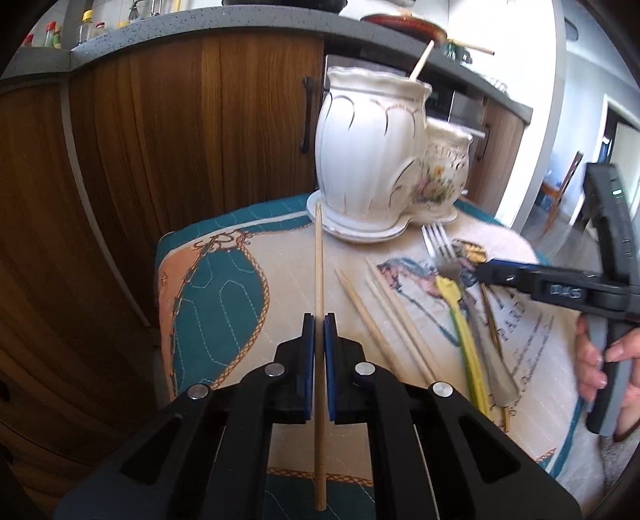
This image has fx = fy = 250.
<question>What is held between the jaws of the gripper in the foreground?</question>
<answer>A wooden chopstick</answer>
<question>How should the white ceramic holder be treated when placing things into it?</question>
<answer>Gently, avoiding knocks or tipping</answer>
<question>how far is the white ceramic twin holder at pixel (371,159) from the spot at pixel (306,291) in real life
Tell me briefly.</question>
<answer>Approximately 4.2 inches.</answer>
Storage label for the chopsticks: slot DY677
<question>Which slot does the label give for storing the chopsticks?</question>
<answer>DY677</answer>
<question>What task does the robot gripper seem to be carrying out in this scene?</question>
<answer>Sorting chopsticks and cutlery into holders</answer>
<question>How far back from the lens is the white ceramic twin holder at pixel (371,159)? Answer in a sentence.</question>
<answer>The depth is 6.3 inches.</answer>
